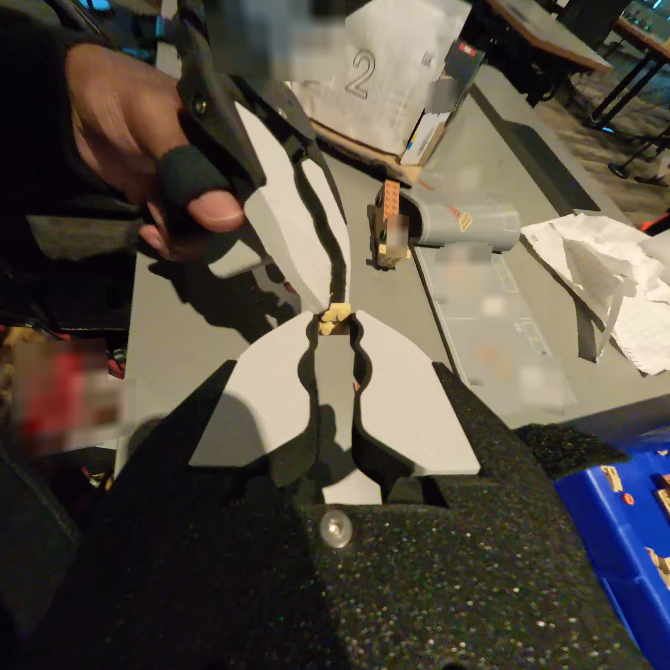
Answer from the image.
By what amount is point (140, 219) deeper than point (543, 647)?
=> 30.8 cm
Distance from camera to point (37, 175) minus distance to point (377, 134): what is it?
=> -17.2 cm
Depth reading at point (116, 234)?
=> 33.8 cm
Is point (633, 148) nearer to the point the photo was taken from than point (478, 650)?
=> No
